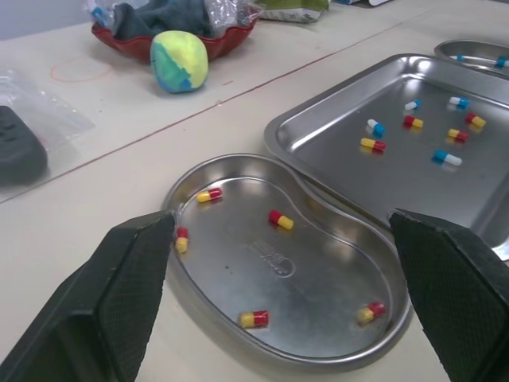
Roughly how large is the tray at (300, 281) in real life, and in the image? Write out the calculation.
Actual size ~ 16.9 cm
Edge pixels: (171, 190), (392, 345)
Apparent size = sqrt((392 - 171)**2 + (345 - 190)**2) = 270 px
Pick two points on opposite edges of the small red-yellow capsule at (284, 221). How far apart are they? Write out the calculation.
Actual size ~ 1.9 cm
Edge pixels: (270, 214), (292, 225)
Apparent size = sqrt((292 - 270)**2 + (225 - 214)**2) = 25 px
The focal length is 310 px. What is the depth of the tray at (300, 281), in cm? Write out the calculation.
Distance = focal length * actual size / apparent size = 310 * 16.9 / 270 = 19.4 cm
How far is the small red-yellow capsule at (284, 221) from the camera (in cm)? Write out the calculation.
Distance = focal length * actual size / apparent size = 310 * 1.9 / 25 = 23.6 cm
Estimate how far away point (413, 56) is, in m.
0.409
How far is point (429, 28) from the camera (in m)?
0.554
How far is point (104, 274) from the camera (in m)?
0.062
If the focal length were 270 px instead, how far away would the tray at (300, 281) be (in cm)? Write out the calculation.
Distance = focal length * actual size / apparent size = 270 * 16.9 / 270 = 16.9 cm
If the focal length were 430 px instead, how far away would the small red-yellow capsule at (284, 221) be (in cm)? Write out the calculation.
Distance = focal length * actual size / apparent size = 430 * 1.9 / 25 = 32.7 cm
